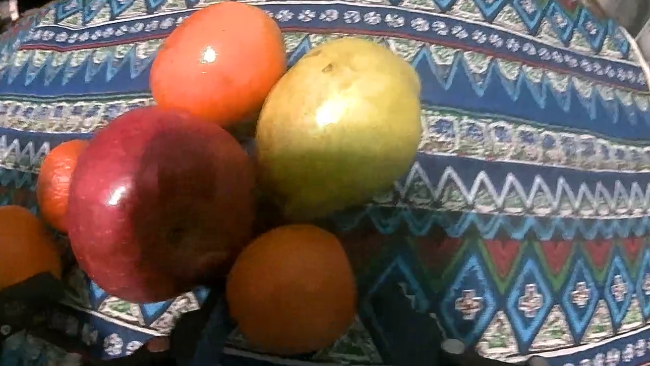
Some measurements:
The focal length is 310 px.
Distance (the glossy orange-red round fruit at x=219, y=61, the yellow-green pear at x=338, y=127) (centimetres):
5.7
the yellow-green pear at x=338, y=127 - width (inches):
2.3
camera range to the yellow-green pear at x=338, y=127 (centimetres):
9.3
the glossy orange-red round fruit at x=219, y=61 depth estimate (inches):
4.3
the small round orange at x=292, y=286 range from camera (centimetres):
9.0
